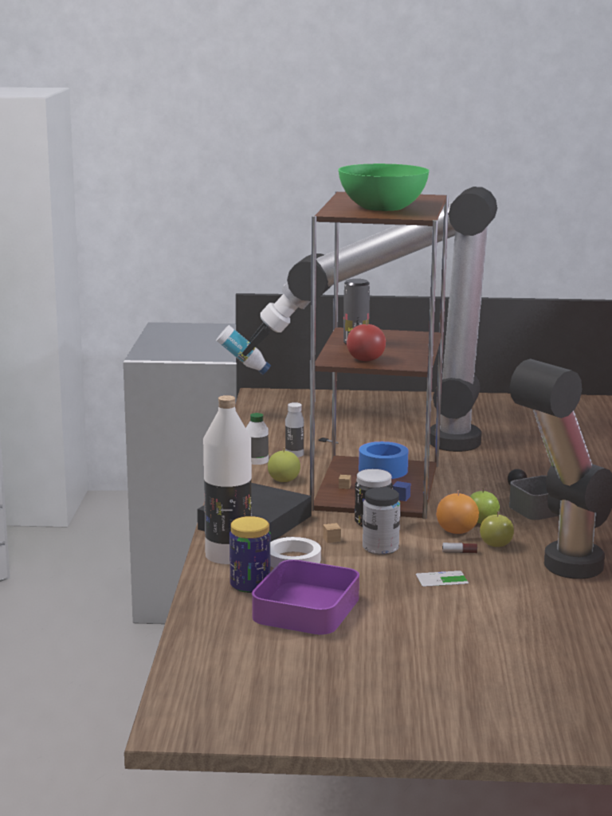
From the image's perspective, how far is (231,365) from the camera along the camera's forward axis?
388.9 cm

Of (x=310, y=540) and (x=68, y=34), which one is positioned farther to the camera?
(x=68, y=34)

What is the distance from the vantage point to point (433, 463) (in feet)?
9.96

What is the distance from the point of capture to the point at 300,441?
121.70 inches

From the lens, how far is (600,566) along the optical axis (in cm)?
250.2

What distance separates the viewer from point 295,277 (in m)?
3.16

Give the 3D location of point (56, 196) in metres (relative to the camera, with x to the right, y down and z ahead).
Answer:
(-0.837, -0.709, 4.575)

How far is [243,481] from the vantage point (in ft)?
8.23

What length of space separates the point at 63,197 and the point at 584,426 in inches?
85.60

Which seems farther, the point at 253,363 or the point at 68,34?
the point at 68,34

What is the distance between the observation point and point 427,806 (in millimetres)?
3269

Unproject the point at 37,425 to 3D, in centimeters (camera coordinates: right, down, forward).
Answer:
(-93.4, 6.0, 474.5)

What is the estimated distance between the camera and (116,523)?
489.7 cm

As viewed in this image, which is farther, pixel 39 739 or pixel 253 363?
pixel 39 739

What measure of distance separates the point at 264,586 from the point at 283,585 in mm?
85

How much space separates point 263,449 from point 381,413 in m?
0.46

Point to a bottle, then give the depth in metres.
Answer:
(238,348), 3.244 metres

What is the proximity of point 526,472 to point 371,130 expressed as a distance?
2121 millimetres
